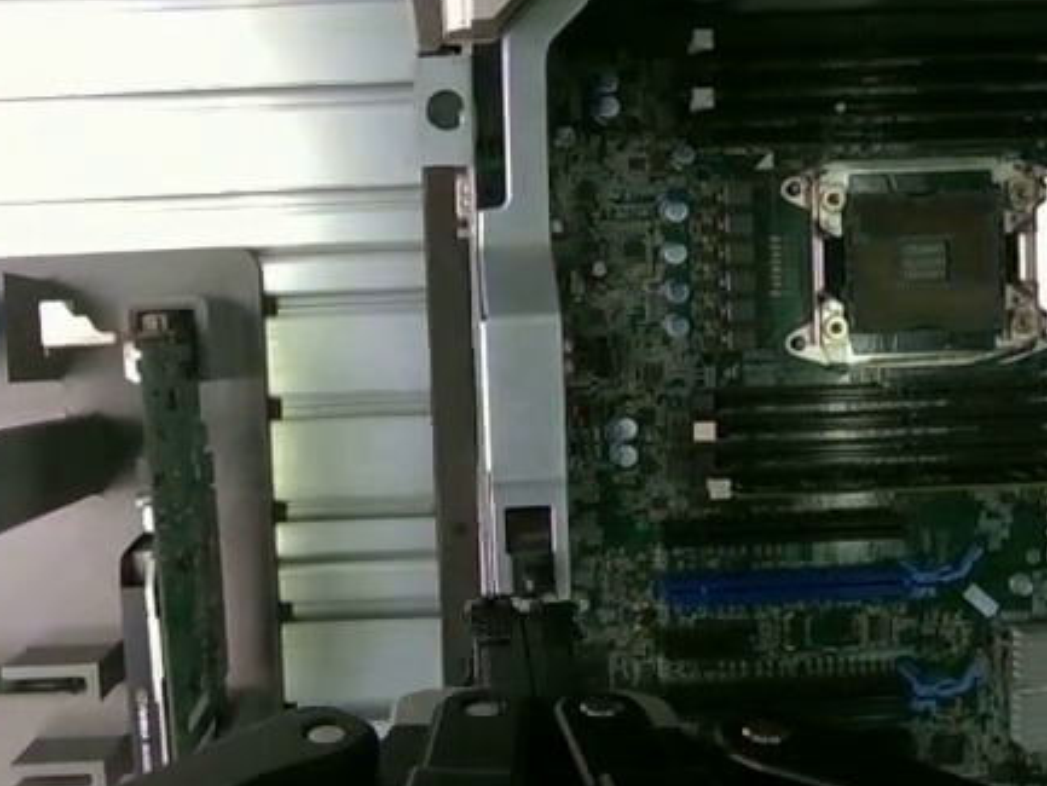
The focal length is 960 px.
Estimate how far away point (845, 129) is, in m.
0.34
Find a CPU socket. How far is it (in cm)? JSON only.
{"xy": [920, 245], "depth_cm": 34.6}
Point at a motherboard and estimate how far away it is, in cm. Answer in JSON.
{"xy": [898, 286], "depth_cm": 34.7}
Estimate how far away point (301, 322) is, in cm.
36.8
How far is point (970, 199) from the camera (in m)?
0.34
